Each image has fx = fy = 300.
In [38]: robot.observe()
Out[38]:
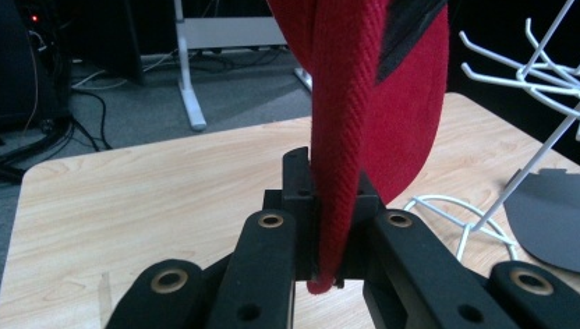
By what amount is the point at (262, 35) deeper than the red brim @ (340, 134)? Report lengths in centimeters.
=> 157.6
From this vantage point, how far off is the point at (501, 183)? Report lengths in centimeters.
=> 46.1
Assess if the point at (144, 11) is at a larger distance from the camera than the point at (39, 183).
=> Yes.
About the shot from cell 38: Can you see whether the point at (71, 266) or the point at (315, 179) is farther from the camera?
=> point at (71, 266)
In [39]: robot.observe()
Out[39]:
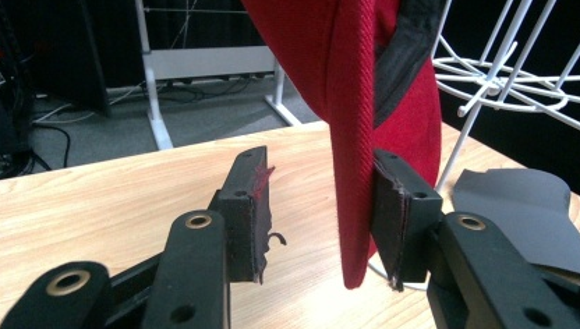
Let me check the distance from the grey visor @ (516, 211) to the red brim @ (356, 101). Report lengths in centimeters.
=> 40.5
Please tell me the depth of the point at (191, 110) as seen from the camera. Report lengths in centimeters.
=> 181.5
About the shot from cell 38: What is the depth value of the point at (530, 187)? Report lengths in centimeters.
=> 41.3
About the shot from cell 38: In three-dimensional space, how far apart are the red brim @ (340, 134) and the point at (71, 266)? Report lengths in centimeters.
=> 32.4
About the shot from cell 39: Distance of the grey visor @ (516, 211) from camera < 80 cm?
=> Yes.
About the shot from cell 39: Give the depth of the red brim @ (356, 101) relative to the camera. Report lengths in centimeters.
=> 8.4
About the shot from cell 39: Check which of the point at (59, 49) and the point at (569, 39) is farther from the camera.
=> point at (59, 49)
